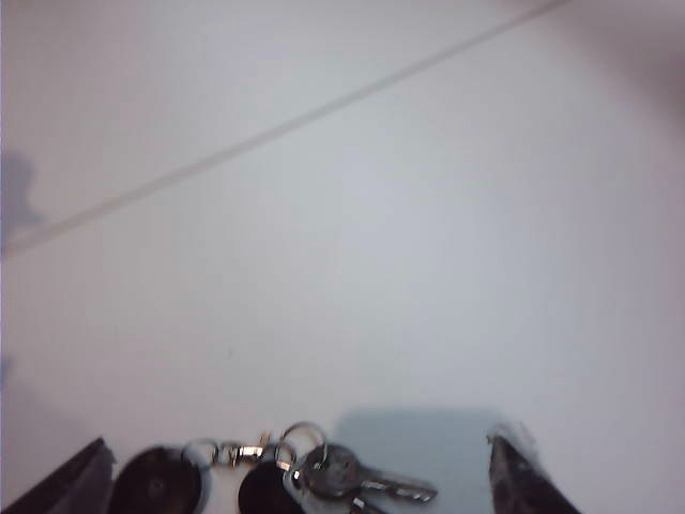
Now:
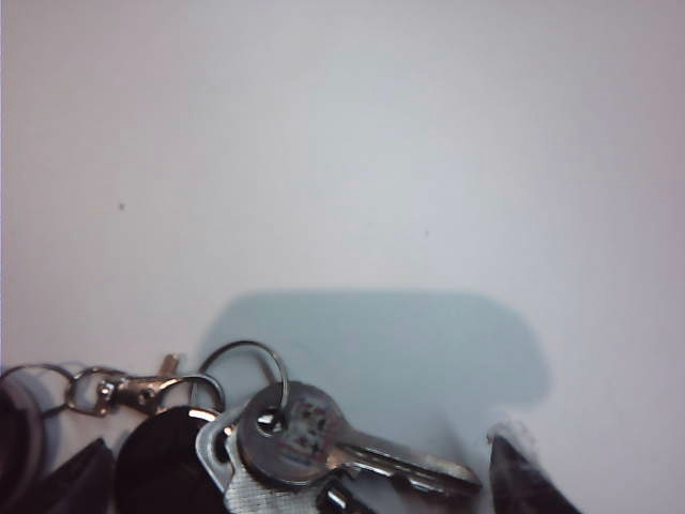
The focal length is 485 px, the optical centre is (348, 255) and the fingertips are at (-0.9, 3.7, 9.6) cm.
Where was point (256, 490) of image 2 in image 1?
[317, 501]
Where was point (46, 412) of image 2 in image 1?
[204, 468]
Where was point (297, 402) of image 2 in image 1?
[333, 454]
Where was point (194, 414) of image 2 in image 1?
[278, 465]
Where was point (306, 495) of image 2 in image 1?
[343, 501]
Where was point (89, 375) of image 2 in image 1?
[224, 445]
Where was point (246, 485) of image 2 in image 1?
[311, 499]
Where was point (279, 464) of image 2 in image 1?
[326, 486]
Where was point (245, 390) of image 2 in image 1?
[305, 450]
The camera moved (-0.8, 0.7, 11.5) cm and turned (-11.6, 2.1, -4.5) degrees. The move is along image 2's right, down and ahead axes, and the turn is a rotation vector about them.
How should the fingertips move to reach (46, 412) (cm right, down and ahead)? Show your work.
In image 1: (204, 468)
Lens distortion: small
Corrected for the turn = (204, 468) rotated by (11.6, -2.1, 4.5) degrees = (182, 349)
Parallax in x = 182 − 46 = 136 px
Pixels from centre = 182 − 348 = -166 px
Depth = (focal length × move right − pixels from centre × move ahead) ÷ parallax = (485 × (-0.8) − (-166) × 11.5) ÷ 136 = (-388 − (-1909)) ÷ 136 = 1521 ÷ 136 = 11.2 cm
Right of the camera = (x − centre x) × depth ÷ focal length = (46 − 348) × 11.2 ÷ 485 = -7.0 cm
Down from the camera = (y − centre y) × depth ÷ focal length = (412 − 255) × 11.2 ÷ 485 = 3.6 cm
From the fingertips = (right, down, depth) − fingertips = (-7.0, 3.6, 11.2) − (-0.9, 3.7, 9.6) = (-6.1, -0.1, 1.6) cm
Between the fingers? no
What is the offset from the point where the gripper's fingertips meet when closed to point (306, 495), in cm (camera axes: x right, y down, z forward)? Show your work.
In image 1: (343, 501)
Lens distortion: small
Corrected for the turn = (343, 501) rotated by (11.6, -2.1, 4.5) degrees = (312, 386)
Parallax in y = 386 − 495 = -109 px
Pixels from centre = 386 − 255 = 131 px
Depth = (focal length × move down − pixels from centre × move ahead) ÷ parallax = (485 × 0.7 − 131 × 11.5) ÷ (-109) = (339.5 − 1506.5) ÷ (-109) = -1167 ÷ (-109) = 10.7 cm
Right of the camera = (x − centre x) × depth ÷ focal length = (306 − 348) × 10.7 ÷ 485 = -0.9 cm
Down from the camera = (y − centre y) × depth ÷ focal length = (495 − 255) × 10.7 ÷ 485 = 5.3 cm
From the fingertips = (right, down, depth) − fingertips = (-0.9, 5.3, 10.7) − (-0.9, 3.7, 9.6) = (0.0, 1.6, 1.1) cm
Between the fingers? no
